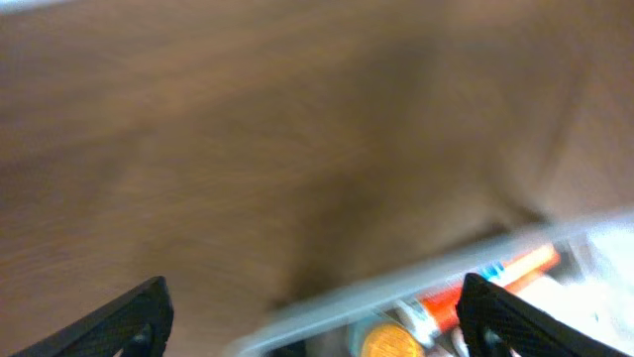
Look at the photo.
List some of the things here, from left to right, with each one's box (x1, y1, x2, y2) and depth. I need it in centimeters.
- white plastic bin: [225, 209, 634, 357], 27.6 cm
- orange tube: [419, 245, 561, 332], 26.3 cm

